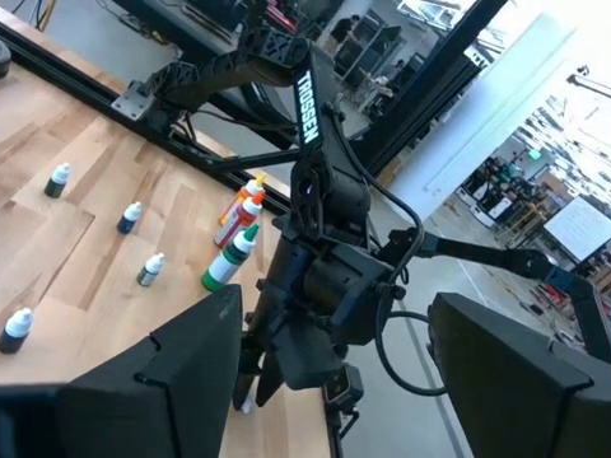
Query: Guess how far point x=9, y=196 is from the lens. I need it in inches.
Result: 18.4 in
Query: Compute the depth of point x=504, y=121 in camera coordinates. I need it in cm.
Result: 353.2 cm
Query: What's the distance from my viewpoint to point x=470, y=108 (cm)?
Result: 359.5 cm
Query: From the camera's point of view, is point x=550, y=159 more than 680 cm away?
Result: no
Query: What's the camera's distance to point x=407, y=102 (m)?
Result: 0.606 m
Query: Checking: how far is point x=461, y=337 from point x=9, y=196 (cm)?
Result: 53.7 cm
